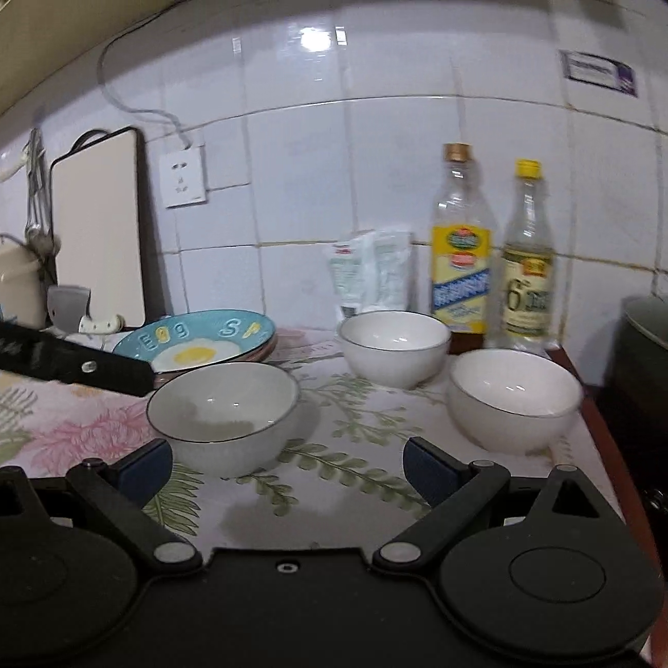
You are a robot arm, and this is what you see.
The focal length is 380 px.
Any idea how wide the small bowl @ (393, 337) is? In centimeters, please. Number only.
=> 10.7
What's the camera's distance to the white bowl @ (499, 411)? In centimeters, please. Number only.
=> 23.5
